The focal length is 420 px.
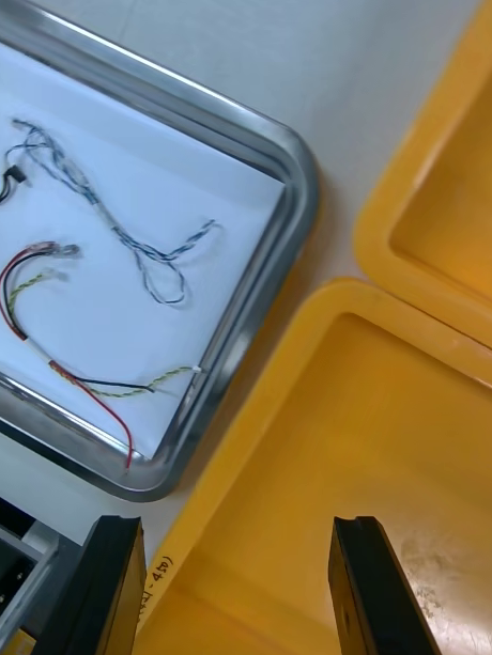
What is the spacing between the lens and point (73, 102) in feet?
0.83

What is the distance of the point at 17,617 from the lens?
551 mm

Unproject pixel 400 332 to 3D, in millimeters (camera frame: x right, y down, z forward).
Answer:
(70, 2, 193)

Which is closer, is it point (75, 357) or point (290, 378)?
point (290, 378)

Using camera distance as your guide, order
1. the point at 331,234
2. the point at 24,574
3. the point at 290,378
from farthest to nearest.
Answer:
the point at 24,574 > the point at 331,234 > the point at 290,378

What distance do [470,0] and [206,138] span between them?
14.8 cm

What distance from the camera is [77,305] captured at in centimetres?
28.7

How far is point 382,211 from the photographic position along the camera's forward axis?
18.0cm

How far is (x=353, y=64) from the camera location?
22.5 cm

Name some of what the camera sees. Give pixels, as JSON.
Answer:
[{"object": "cables", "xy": [151, 255]}]

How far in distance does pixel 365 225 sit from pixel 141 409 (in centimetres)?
20.0

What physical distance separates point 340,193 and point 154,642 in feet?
1.08

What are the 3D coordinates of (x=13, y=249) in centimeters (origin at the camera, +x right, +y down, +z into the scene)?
(-16.0, -5.4, 28.4)

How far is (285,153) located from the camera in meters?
0.21

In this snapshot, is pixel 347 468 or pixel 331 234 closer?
pixel 331 234

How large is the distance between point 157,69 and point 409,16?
13.2 centimetres

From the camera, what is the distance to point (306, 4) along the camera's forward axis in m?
0.22

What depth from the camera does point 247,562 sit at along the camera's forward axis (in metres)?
0.32
